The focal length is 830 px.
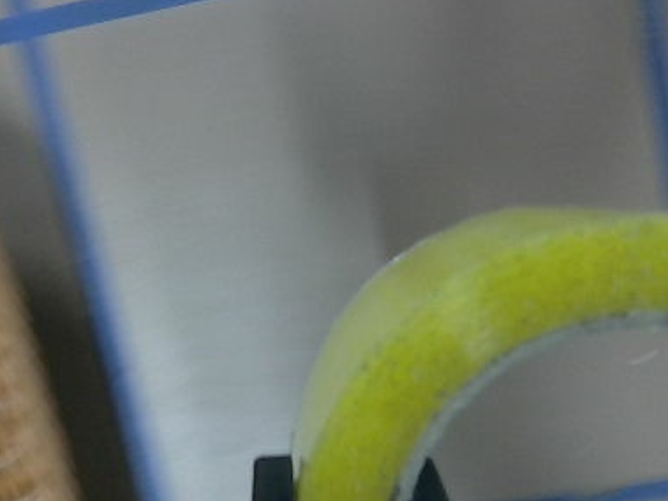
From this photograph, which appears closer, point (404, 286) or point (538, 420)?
point (404, 286)

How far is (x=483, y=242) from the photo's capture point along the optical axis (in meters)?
0.14

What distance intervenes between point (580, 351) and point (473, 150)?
9.3 cm

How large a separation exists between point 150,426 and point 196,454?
0.02m

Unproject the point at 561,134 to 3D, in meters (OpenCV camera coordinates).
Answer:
(0.088, -0.045, 0.330)

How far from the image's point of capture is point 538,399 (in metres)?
0.34

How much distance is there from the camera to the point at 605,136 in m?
0.33

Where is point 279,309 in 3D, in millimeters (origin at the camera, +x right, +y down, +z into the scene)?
(-22, 24, 335)

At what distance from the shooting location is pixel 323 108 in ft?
1.07

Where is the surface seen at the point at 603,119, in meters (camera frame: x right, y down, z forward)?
(0.104, -0.051, 0.330)

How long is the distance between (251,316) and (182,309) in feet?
0.09

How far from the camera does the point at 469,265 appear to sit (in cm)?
13.0

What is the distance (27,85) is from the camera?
324 mm

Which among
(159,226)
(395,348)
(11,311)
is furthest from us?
(159,226)

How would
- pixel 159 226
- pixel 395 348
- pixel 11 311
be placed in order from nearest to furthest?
1. pixel 395 348
2. pixel 11 311
3. pixel 159 226

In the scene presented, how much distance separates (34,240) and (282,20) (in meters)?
0.13

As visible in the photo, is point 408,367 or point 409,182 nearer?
point 408,367

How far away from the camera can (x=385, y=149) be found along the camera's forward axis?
329 mm

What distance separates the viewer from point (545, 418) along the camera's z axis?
343 millimetres

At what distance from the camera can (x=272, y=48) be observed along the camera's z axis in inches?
12.77

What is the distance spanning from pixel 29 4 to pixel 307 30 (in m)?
0.11

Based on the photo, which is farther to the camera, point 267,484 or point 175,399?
point 175,399

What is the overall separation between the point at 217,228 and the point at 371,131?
0.235 feet
